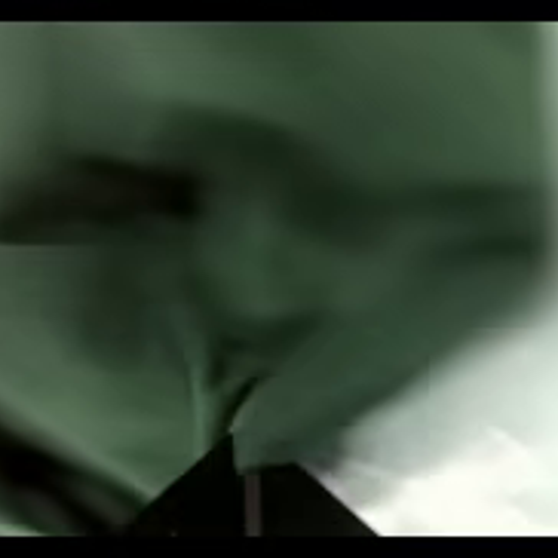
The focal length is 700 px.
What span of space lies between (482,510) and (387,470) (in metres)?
0.029

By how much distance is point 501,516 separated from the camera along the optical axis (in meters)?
0.195

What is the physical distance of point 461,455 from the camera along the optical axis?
0.194 meters

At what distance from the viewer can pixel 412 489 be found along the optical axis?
0.692ft

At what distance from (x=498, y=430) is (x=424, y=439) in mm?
23

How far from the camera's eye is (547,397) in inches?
6.71

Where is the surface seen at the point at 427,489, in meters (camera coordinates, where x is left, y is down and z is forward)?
(-0.044, 0.062, 0.207)

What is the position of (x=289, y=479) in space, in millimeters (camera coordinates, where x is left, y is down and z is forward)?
(-2, 45, 157)

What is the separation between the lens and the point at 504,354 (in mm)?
172

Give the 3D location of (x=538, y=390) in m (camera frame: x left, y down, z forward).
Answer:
(-0.062, 0.027, 0.171)

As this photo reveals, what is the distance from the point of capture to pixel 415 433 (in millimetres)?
200

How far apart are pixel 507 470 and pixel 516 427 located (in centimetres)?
1.5

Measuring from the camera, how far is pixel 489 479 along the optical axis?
0.192 metres

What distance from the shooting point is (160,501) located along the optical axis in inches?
5.62

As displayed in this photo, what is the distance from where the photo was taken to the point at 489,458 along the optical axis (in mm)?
189
